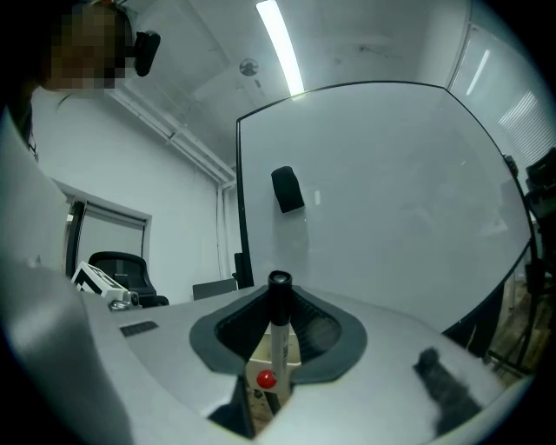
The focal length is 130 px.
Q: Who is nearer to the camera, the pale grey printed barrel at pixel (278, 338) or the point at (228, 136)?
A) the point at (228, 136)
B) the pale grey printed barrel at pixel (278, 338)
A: B)
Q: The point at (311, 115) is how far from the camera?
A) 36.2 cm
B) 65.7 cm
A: A)
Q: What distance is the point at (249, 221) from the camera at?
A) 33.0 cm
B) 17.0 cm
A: A)
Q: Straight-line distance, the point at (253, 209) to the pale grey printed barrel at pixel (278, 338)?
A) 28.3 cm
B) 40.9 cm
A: A)
